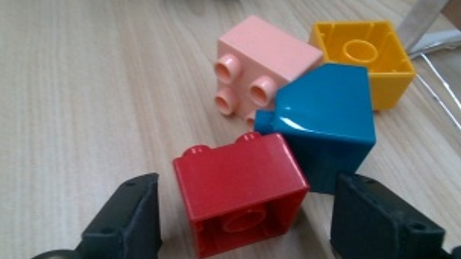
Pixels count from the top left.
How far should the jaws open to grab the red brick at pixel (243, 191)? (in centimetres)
3.2 cm

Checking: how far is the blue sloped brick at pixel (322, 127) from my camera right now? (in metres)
0.094 m

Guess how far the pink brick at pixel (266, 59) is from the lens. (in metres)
0.108 m

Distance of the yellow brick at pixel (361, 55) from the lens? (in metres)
0.129 m

